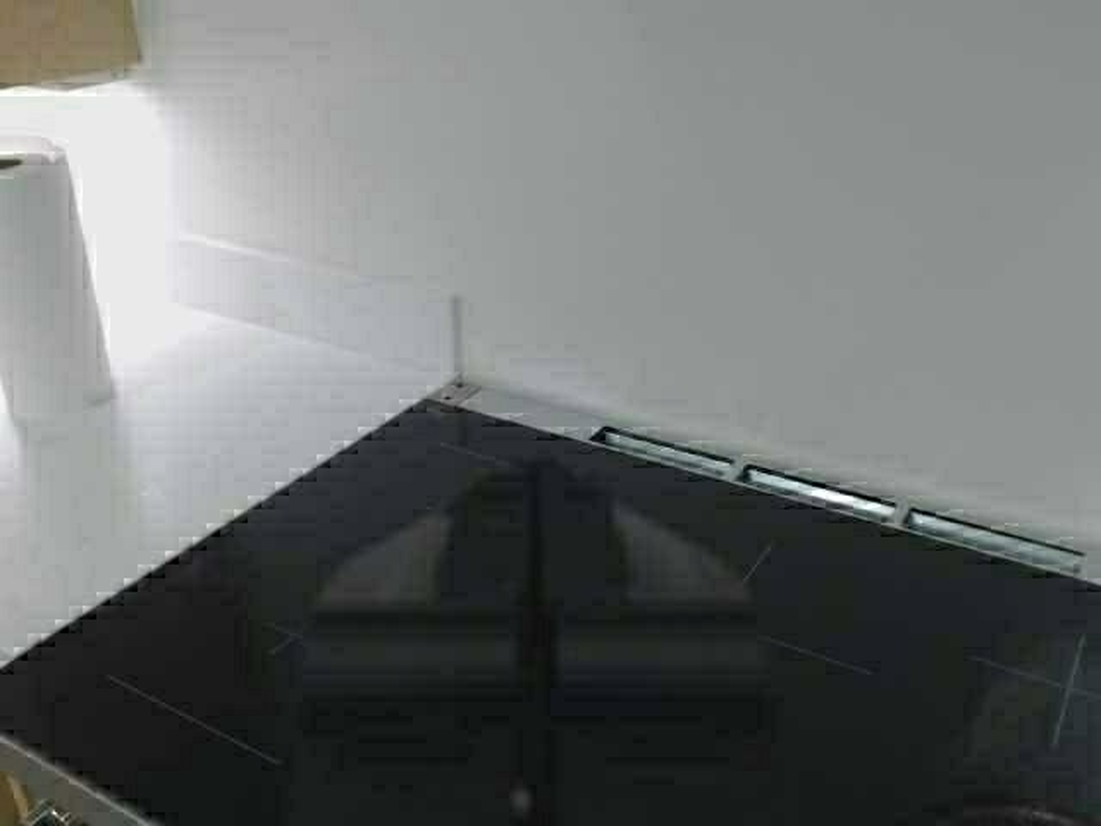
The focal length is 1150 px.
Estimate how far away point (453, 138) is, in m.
0.962
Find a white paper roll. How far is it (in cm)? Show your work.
Position in the image: (43, 284)
Edges: (53, 147), (53, 413)
Span in pixels = 413 − 147 = 266 px
Physical span ≈ 23.4 cm
Depth = focal length × physical span / span in pixels = 1150 × 23.4 / 266 = 101.2 cm
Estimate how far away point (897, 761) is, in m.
0.676
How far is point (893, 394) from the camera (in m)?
0.883
